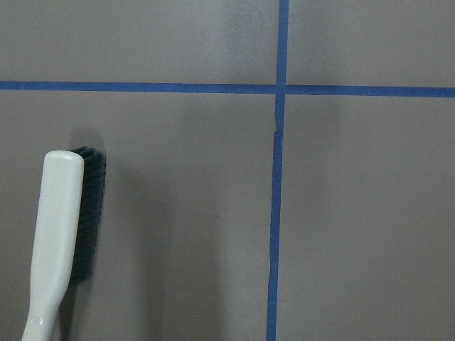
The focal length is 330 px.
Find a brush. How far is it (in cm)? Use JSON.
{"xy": [68, 217], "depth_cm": 31.4}
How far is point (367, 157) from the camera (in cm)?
34.5
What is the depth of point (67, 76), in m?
0.368
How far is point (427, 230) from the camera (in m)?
0.341
